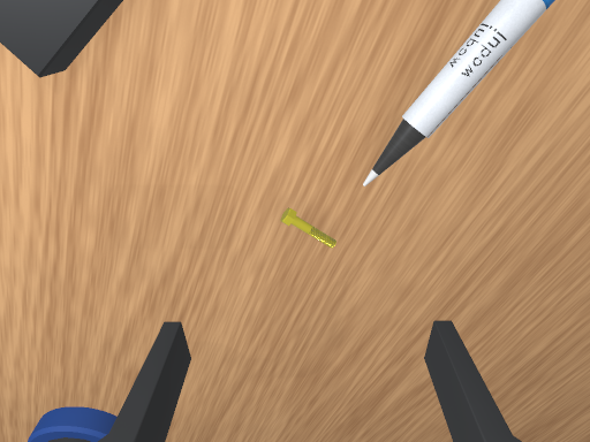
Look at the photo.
How far back from the lens is point x=246, y=142?
(1) 96mm
(2) 187mm
Answer: 2
How far back from the lens is the marker at x=461, y=76?
(1) 95mm
(2) 155mm
Answer: 2
How far back from the lens is the bolt at x=307, y=227?
(1) 433mm
(2) 207mm
Answer: 2
How far back from the lens is point x=316, y=195?
(1) 204mm
(2) 367mm
Answer: 1
How far back from the lens is point x=160, y=219?
(1) 212mm
(2) 124mm
(3) 617mm
(4) 362mm
Answer: 1
How far back from the lens is point x=323, y=37?
(1) 161mm
(2) 490mm
(3) 281mm
Answer: 1
Depth estimate for point x=499, y=374, please.
(1) 131mm
(2) 87mm
(3) 295mm
(4) 197mm
Answer: 3
How far is point x=552, y=14 from me, looking through this camera?
(1) 76mm
(2) 157mm
Answer: 2
